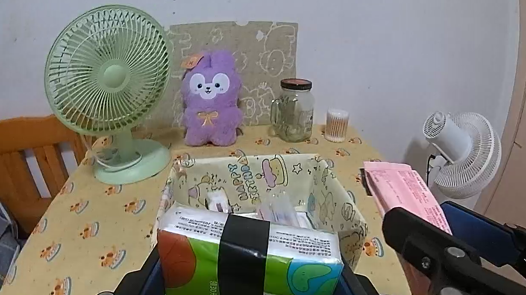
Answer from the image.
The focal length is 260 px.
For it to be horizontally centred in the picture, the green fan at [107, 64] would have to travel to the right.
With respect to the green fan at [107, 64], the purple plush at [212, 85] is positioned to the right in the frame.
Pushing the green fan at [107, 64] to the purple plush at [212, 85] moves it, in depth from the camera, farther
